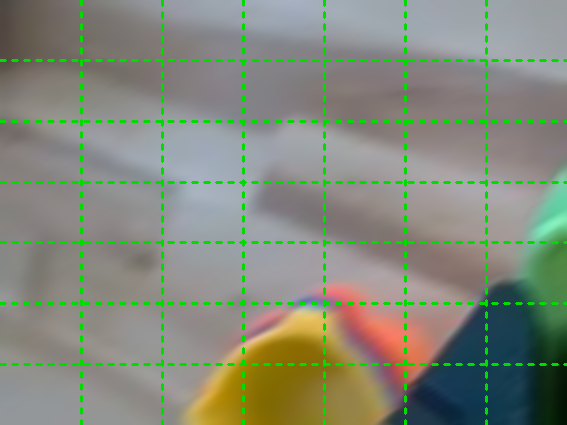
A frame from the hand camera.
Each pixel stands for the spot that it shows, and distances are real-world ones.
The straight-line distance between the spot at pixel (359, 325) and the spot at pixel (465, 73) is 0.116 meters.
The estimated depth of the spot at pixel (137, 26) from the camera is 0.423 meters.
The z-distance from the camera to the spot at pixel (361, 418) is 0.288 meters.
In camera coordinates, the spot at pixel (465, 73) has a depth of 0.323 meters.
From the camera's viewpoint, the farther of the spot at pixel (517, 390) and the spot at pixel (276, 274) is the spot at pixel (276, 274).
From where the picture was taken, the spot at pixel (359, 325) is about 0.271 meters away.
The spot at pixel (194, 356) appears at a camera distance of 0.379 meters.
